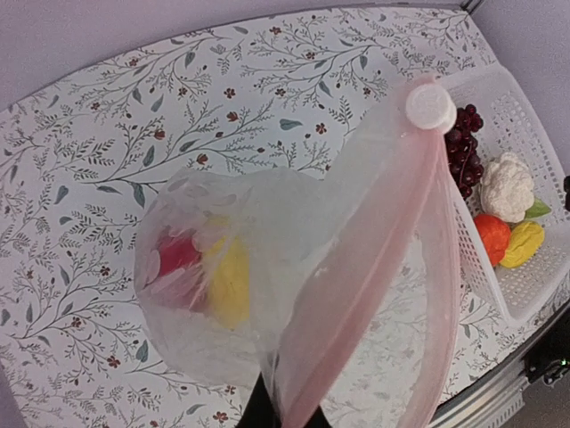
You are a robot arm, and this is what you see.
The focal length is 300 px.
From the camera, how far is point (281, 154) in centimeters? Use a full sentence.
The distance between the lens and point (281, 154) is 40.9 cm.

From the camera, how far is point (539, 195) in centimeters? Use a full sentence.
The distance between the lens and point (539, 195) is 40.2 cm.

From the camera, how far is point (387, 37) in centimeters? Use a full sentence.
The distance between the lens and point (387, 37) is 47.3 cm.

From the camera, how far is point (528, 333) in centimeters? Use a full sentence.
The distance between the lens and point (528, 333) is 41.2 cm.

